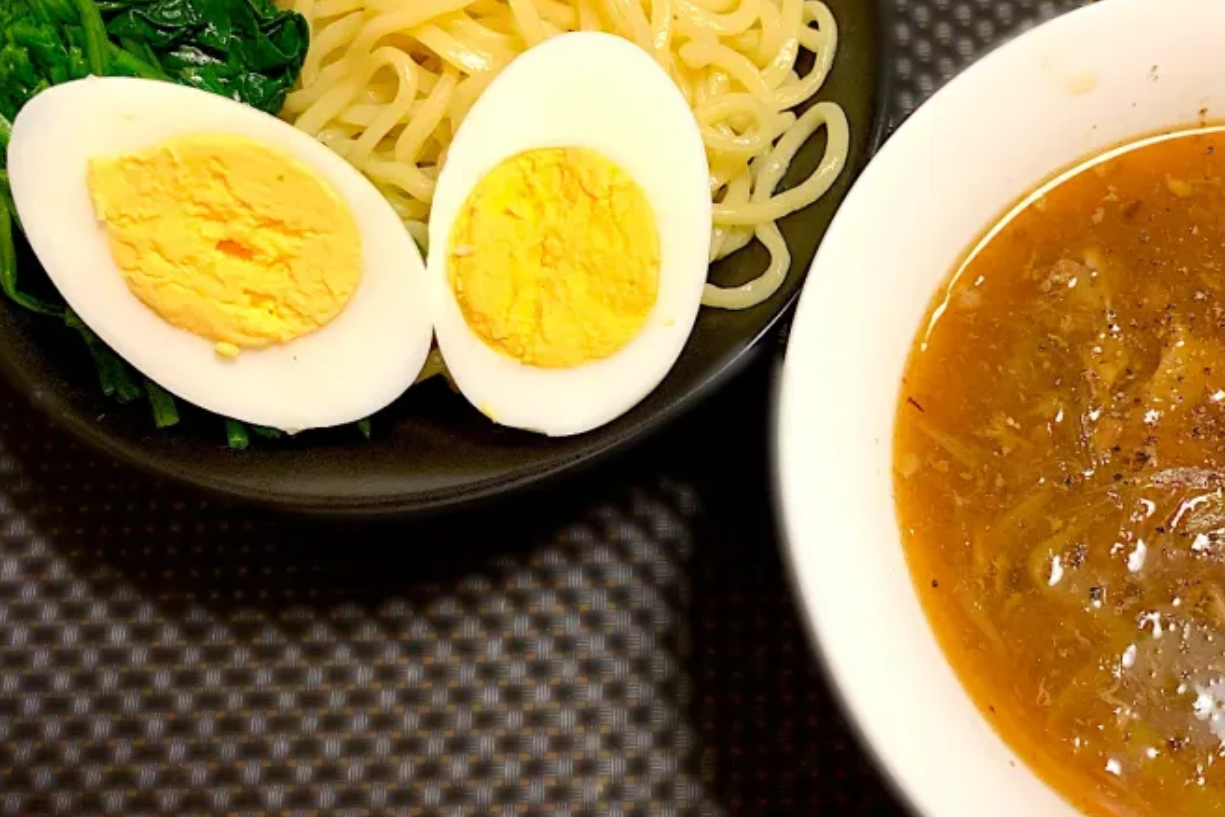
Question: Give the true size of the halved boiled egg @ (x=220, y=250) along its longest axis. A rough figure will do. Answer in a sentence.
Answer: That's around 0.05 m.

Question: How wide is the egg yolk @ (x=228, y=237), so I know how far to open the claw? A rough figure will do. Answer in a sentence.
Answer: I'd say 0.02 m.

Question: Tell me the distance between the camera and the egg yolk @ (x=228, y=237). A rough figure will do. Tell me briefly.
Answer: Roughly 0.20 m.

Question: What length does the egg white @ (x=172, y=351) have? A rough figure will do. Answer in a sentence.
Answer: I'd put the egg white @ (x=172, y=351) at 0.05 m.

